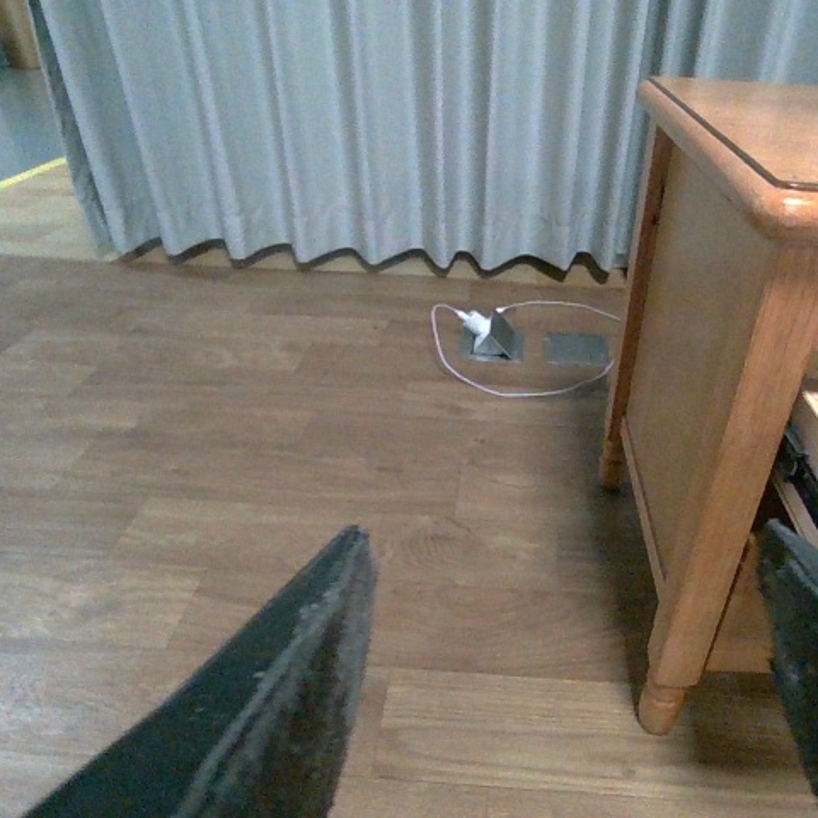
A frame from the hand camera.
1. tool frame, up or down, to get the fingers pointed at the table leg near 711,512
Down.
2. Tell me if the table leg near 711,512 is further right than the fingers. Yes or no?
Yes.
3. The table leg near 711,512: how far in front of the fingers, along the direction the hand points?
11.7 in.
